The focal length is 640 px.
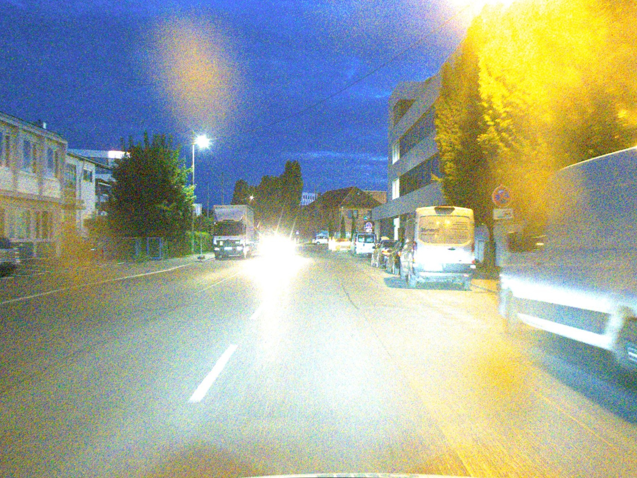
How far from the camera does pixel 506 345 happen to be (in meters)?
9.33

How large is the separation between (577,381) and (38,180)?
33.6 m

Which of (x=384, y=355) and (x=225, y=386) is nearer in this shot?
(x=225, y=386)

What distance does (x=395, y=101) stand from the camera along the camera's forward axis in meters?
63.1

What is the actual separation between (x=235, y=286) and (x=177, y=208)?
104 ft

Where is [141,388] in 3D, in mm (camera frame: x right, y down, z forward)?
(-1790, 1435, 6543)

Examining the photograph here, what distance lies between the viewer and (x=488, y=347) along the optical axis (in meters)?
9.08

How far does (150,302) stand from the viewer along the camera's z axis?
15561 mm

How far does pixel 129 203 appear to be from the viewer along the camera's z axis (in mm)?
49403

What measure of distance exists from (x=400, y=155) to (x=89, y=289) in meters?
44.6

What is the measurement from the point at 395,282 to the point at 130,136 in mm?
34708

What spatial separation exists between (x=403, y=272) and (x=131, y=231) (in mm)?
27465

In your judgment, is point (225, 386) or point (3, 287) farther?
point (3, 287)

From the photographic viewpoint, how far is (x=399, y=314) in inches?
508

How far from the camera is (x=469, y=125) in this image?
2767 cm

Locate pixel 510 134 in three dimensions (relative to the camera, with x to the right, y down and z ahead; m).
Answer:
(6.57, -3.38, 21.78)

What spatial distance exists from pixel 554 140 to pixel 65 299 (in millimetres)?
12925

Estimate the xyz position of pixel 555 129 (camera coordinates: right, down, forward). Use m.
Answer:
(5.58, -2.45, 14.98)

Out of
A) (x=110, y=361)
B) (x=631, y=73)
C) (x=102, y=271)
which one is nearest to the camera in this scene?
(x=110, y=361)

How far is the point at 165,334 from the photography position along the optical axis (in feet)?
33.7

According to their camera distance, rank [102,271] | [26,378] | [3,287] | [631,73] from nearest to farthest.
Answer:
[26,378] < [631,73] < [3,287] < [102,271]

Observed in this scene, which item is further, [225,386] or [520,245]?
[520,245]

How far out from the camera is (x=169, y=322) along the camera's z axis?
11.7m
